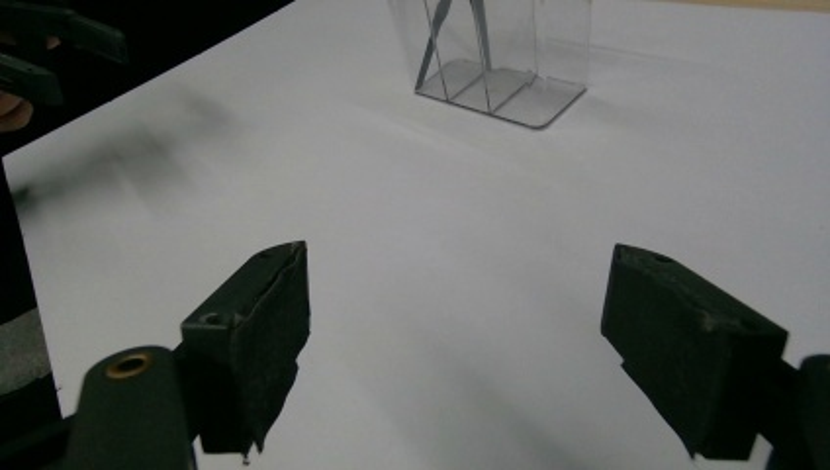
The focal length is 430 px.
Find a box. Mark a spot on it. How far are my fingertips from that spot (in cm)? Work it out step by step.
Where the fingertips would meet: pixel (447, 267), depth ≈ 11.2 cm
Box: pixel (502, 53), depth ≈ 25.4 cm
Forward = object depth - fingertip depth = 25.4 - 11.2 = 14.2 cm
Right of the fingertips ≈ 4.4 cm
Down from the fingertips ≈ -11.8 cm
Total distance = √(forward² + right² + down²) = √(14.2² + 4.4² + (-11.8)²) = 19.0 cm
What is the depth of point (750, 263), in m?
0.180
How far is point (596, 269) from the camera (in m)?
0.197
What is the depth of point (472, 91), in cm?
29.5
